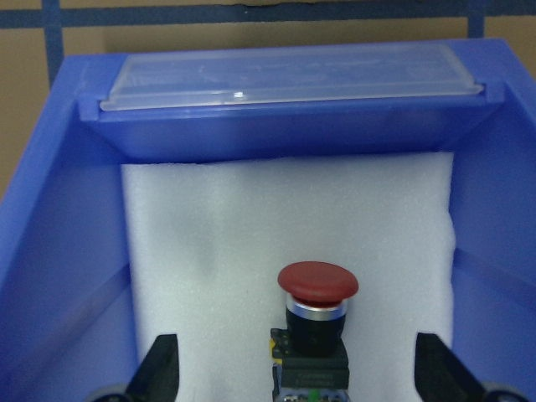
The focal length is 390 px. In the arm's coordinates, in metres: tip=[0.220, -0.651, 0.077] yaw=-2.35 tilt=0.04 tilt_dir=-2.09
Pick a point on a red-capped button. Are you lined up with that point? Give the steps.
Red-capped button: at (317, 322)
Spot straight below the gripper: (295, 320)
Offset right in the image ≈ 0.010 m
Offset up in the image ≈ 0.000 m
Image right, in the arm's axes = (cos(yaw), sin(yaw)) = (cos(-2.35), sin(-2.35)) = (-0.703, -0.711)
Image up, in the arm's axes = (-sin(yaw), cos(yaw)) = (0.711, -0.703)
Move = offset right × image right + offset up × image up = 0.010 × (-0.703, -0.711) + 0.000 × (0.711, -0.703) = (-0.007, -0.007) m
New position = tip + move = (0.220, -0.651) + (-0.007, -0.007) = (0.213, -0.658) m
Distance to move = √((-0.007)² + (-0.007)²) = 0.010 m
Lined up (within 0.02 m)? 0.010 < 0.02, so yes
